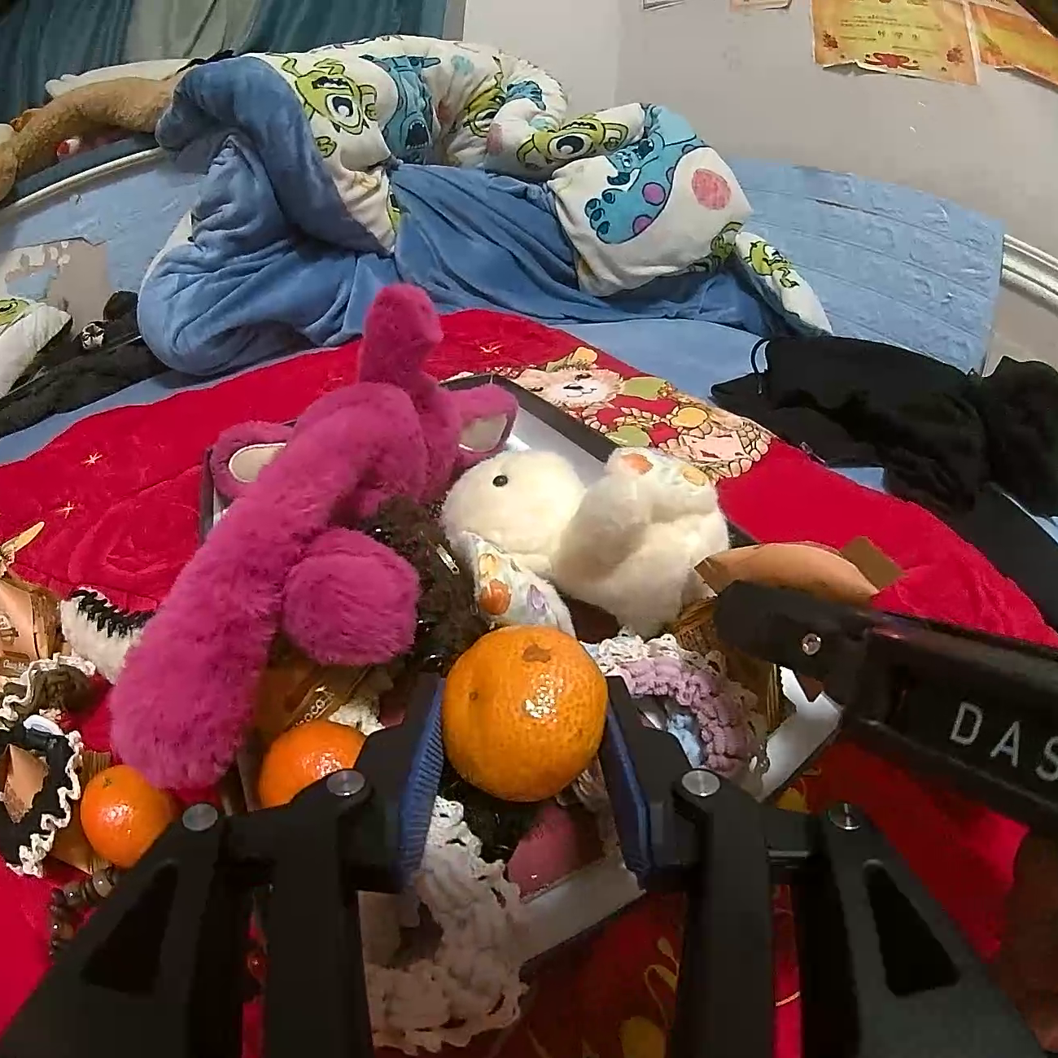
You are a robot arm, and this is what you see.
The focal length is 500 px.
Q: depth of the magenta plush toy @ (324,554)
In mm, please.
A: 129 millimetres
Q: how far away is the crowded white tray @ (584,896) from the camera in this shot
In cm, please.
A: 11.2 centimetres
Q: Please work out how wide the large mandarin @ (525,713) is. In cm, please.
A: 3.5 centimetres
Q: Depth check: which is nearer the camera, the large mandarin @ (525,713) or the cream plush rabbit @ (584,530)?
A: the large mandarin
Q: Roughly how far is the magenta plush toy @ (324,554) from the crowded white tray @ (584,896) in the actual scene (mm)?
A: 118 millimetres
